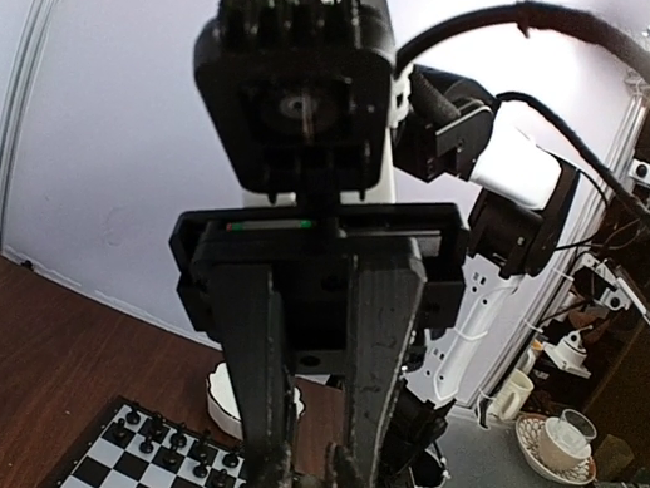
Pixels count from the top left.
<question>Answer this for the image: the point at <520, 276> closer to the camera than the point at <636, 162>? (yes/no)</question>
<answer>Yes</answer>
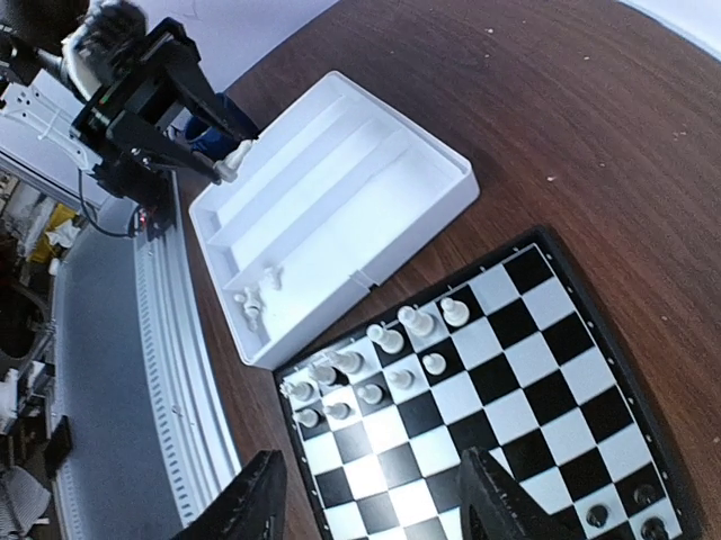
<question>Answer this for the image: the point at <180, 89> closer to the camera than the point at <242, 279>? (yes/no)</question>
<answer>Yes</answer>
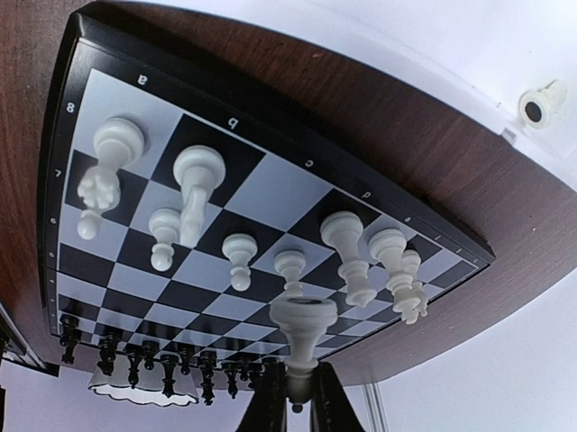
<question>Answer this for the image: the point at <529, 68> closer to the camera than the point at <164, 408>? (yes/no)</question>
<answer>Yes</answer>
